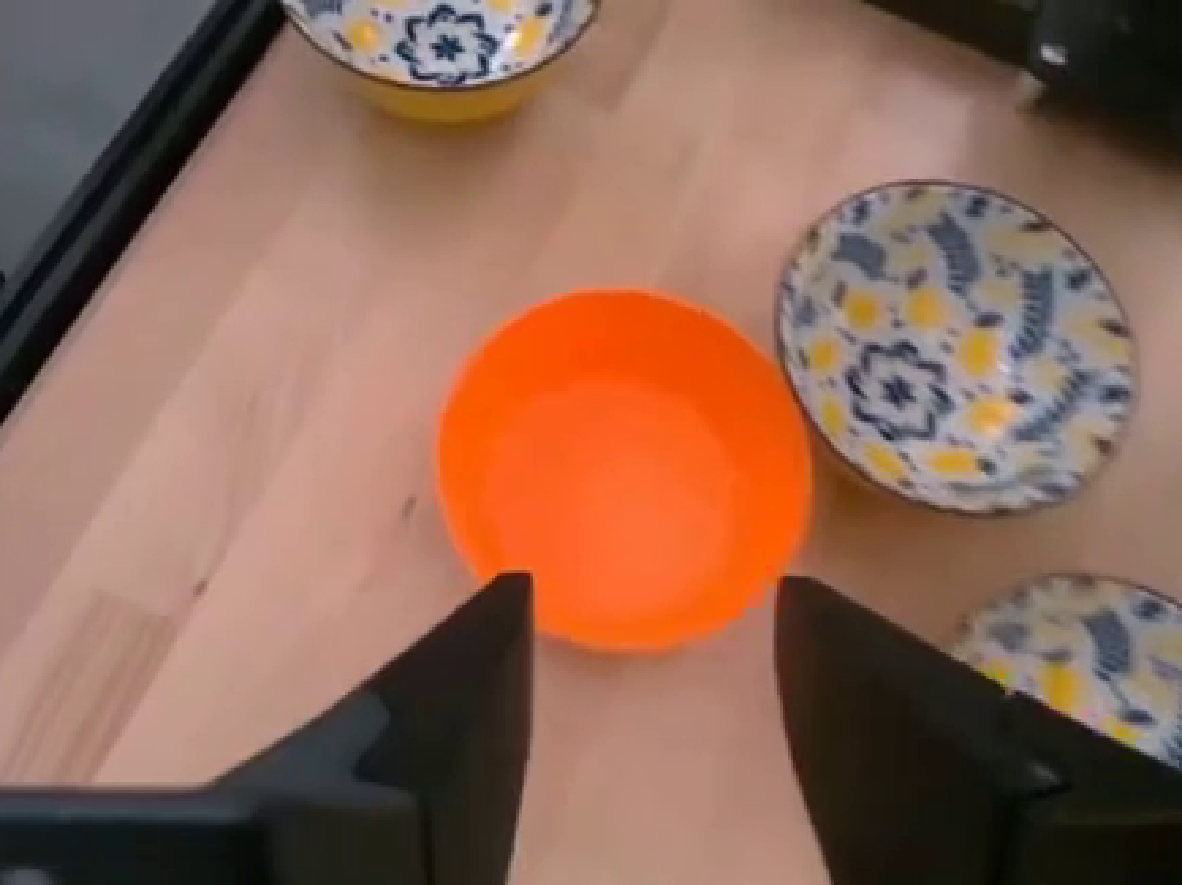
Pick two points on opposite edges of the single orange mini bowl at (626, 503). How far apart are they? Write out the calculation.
Actual span ≈ 12.2 cm
Opposite edges: (436, 469), (808, 469)
Span in the image = 808 − 436 = 372 px
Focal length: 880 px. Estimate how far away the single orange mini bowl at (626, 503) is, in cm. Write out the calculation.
Depth = focal length × actual span / span in the image = 880 × 12.2 / 372 = 28.9 cm
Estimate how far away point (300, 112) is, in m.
0.362
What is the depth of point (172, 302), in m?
0.334
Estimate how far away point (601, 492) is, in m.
0.316
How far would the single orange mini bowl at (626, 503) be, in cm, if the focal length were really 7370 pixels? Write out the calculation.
Depth = focal length × actual span / span in the image = 7370 × 12.2 / 372 = 241.7 cm
